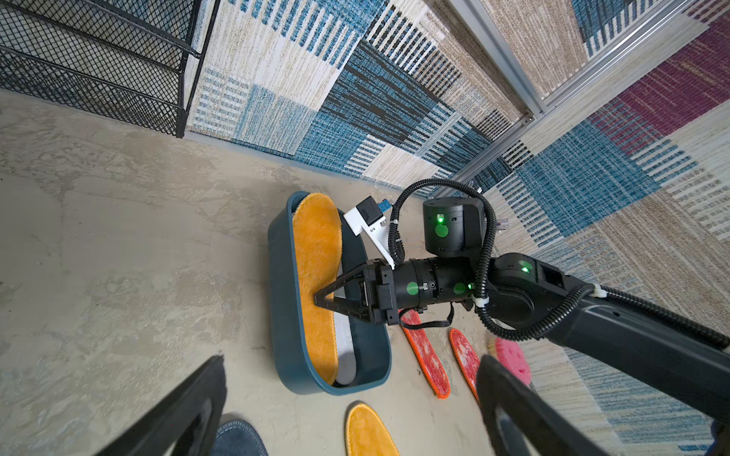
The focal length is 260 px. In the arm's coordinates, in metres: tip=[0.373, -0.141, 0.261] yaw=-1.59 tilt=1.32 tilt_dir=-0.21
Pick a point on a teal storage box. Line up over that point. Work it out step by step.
Teal storage box: at (300, 377)
Going straight down, the gripper lands at: (200, 444)
Offset right in the picture ≈ 0.065 m
Offset up in the picture ≈ 0.049 m
Picture right, in the arm's axes = (cos(yaw), sin(yaw)) = (cos(-1.59), sin(-1.59)) = (-0.019, -1.000)
Picture up, in the arm's axes = (-sin(yaw), cos(yaw)) = (1.000, -0.019)
Move = offset right × picture right + offset up × picture up = 0.065 × (-0.019, -1.000) + 0.049 × (1.000, -0.019) = (0.048, -0.066) m
Goal = tip + move = (0.373, -0.141) + (0.048, -0.066) = (0.421, -0.207) m
Distance to move = √(0.048² + (-0.066)²) = 0.082 m
Already lined up (within 0.02 m)? 0.082 ≥ 0.02, so no
